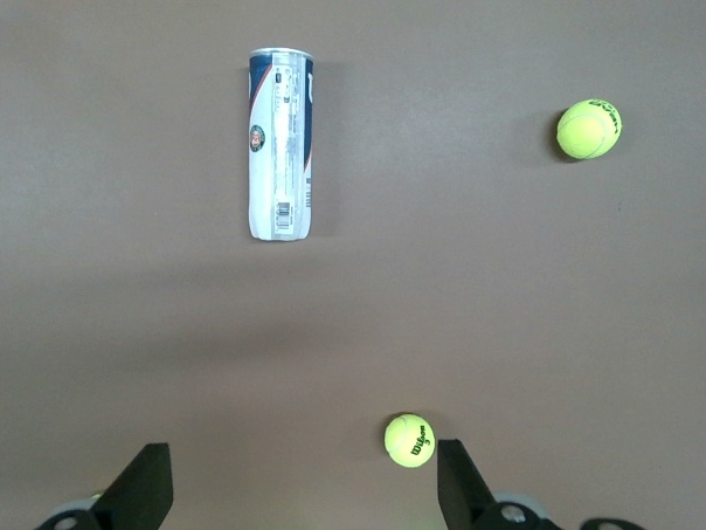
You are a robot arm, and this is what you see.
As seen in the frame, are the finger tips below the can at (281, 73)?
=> Yes
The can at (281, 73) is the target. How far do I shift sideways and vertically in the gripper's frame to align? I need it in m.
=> 0.044 m left / 0.247 m up
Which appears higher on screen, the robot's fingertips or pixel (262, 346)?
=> Pixel (262, 346)
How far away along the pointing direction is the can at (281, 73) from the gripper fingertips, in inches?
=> Approx. 14.0 in
